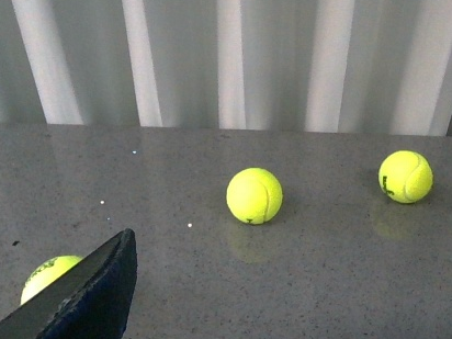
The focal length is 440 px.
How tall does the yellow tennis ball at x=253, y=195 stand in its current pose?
Its top is 6.3 cm up.
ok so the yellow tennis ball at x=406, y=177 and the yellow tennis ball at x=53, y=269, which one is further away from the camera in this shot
The yellow tennis ball at x=406, y=177 is deeper.
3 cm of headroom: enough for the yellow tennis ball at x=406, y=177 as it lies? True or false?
False.
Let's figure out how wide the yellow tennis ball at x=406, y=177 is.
About 6.5 cm, judging by the image.
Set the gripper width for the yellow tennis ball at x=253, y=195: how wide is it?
It measures about 6.6 cm.
